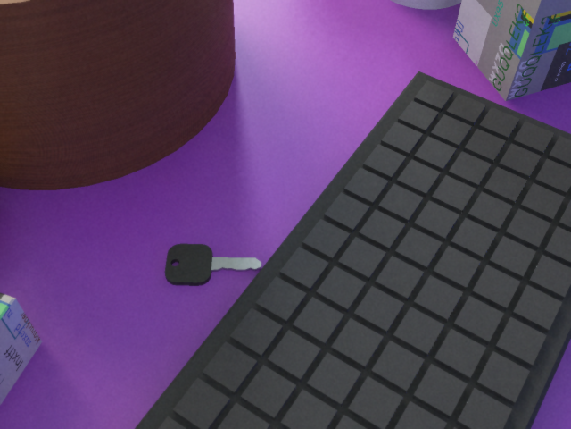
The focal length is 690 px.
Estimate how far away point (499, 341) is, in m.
0.29
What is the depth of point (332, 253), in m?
0.31
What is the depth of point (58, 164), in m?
0.34
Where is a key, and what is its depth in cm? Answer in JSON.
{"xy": [201, 264], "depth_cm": 32.6}
